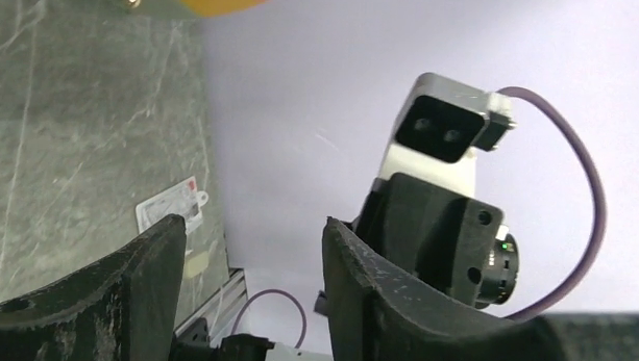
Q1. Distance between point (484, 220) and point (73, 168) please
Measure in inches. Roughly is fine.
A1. Around 17 inches.

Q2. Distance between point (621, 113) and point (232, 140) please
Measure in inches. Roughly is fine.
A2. Around 26 inches.

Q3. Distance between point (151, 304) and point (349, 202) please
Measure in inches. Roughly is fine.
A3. Around 29 inches.

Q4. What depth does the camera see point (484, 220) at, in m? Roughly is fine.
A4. The camera is 0.25 meters from point (484, 220).

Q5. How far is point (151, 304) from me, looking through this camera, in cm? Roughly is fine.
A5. I'd say 10 centimeters.

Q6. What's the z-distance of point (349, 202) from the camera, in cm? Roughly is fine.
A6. Roughly 84 centimeters.

